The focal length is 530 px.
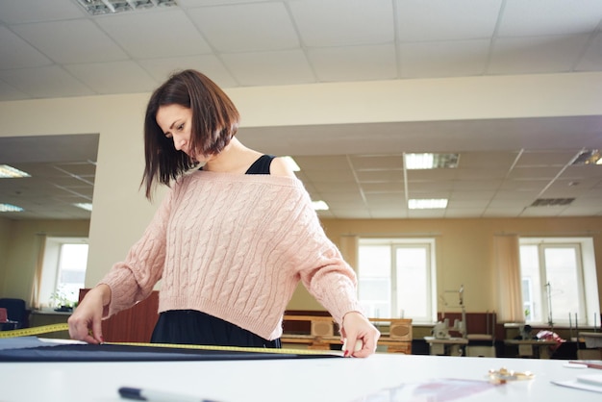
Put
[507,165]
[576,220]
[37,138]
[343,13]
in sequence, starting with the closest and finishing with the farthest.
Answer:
[343,13] → [37,138] → [507,165] → [576,220]

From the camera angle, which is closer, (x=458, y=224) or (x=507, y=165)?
(x=507, y=165)

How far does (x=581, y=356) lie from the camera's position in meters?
9.16

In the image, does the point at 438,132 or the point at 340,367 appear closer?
the point at 340,367

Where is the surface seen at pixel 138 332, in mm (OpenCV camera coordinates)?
(-1338, 1084, 4367)

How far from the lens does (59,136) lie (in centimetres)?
511

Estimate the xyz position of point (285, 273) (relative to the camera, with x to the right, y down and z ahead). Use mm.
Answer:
(-38, 172, 1252)

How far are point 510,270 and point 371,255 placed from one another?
2.87m

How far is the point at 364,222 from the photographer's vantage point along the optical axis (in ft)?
37.1

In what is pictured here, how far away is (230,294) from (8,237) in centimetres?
1275

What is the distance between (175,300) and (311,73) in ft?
11.5

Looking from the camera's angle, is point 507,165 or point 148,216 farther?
point 507,165

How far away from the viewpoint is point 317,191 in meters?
8.71

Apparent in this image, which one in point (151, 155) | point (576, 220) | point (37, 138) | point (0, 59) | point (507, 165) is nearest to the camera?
point (151, 155)

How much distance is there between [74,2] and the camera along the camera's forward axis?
3559 millimetres

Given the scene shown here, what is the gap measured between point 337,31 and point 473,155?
3551 millimetres

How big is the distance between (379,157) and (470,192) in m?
2.62

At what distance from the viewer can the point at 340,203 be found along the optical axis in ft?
31.8

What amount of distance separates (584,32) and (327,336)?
5212 millimetres

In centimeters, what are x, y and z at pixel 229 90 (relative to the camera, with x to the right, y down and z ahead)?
(-65, -100, 481)

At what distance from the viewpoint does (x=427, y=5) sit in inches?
134

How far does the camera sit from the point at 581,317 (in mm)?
10562

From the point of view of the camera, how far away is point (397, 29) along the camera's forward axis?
146 inches
